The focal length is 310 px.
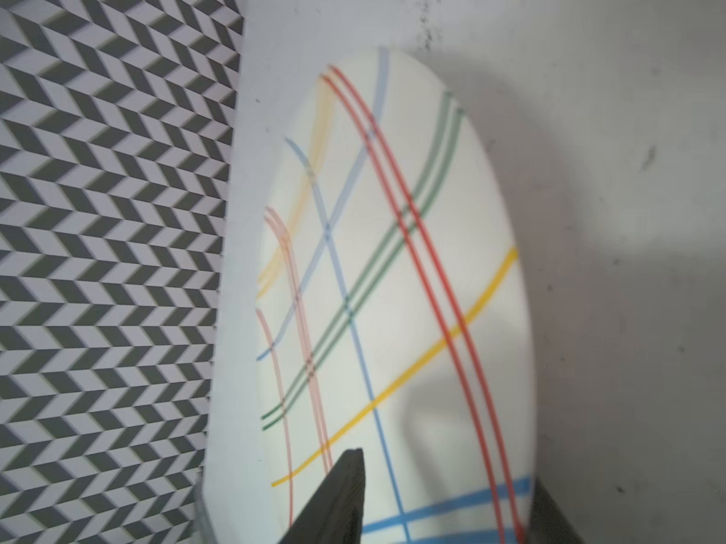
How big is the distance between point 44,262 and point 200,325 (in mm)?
167

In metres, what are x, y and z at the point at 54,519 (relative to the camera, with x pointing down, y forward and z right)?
(0.276, 0.408, -0.363)

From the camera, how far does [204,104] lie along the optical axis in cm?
45.6

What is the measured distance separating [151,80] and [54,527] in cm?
51.7

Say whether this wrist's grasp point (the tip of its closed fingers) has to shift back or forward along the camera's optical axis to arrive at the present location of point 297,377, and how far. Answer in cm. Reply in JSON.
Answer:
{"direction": "forward", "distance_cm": 9.9}

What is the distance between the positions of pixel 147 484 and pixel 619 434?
1.894ft

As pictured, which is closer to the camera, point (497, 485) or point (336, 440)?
point (497, 485)

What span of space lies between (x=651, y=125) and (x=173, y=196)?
500 mm

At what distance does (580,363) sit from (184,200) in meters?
0.49

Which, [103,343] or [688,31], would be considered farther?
[103,343]

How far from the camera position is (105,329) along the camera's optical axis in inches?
16.52

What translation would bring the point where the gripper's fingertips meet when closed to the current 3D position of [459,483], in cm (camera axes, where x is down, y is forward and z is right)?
(1.5, 0.8, 2.0)

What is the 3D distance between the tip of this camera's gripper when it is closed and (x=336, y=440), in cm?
7.4

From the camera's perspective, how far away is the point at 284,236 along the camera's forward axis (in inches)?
8.47

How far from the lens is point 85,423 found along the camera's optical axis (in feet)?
1.36

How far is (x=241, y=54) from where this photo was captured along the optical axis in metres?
0.46

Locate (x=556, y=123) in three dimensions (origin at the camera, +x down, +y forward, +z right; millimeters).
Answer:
(-40, 82, 56)

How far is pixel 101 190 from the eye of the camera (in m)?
0.41

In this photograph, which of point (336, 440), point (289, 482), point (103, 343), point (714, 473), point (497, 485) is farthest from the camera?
point (103, 343)

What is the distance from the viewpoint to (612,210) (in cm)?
6.9

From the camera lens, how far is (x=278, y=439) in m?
0.21

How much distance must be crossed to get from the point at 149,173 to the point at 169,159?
2.8 cm

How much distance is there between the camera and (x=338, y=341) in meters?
0.15

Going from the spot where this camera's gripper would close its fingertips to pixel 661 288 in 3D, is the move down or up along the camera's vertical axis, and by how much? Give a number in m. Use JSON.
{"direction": "up", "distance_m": 0.050}

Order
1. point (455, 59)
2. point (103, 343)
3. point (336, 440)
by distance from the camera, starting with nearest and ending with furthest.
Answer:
point (455, 59) → point (336, 440) → point (103, 343)

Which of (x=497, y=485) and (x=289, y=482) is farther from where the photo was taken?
(x=289, y=482)

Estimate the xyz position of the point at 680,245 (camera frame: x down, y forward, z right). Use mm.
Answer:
(-5, 58, 69)
